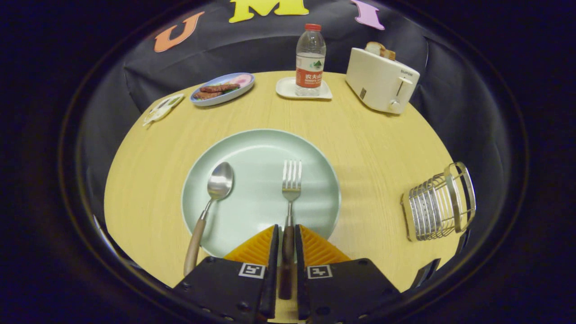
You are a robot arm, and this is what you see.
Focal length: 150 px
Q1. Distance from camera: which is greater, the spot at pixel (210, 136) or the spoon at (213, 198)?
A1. The spot at pixel (210, 136).

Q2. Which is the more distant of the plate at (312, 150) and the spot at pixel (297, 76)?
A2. The spot at pixel (297, 76).

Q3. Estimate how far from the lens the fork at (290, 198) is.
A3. 18.1 cm.

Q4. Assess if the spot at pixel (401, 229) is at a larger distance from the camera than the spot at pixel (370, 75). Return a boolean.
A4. False

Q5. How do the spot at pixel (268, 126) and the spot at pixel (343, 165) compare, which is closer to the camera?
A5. The spot at pixel (343, 165).

